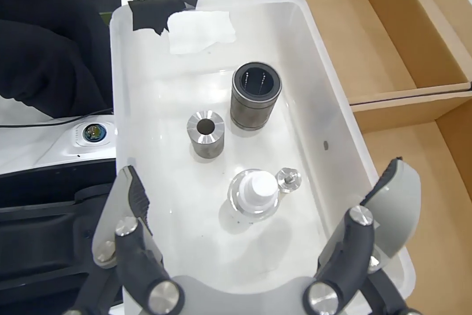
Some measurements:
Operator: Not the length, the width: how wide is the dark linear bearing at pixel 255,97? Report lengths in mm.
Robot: Approximately 47 mm.
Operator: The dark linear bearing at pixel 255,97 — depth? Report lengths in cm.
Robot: That's 21.1 cm.
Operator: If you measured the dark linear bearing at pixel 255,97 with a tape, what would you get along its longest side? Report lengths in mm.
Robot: 79 mm end to end.
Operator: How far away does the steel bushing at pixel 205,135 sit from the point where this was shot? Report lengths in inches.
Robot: Close to 9.1 in.
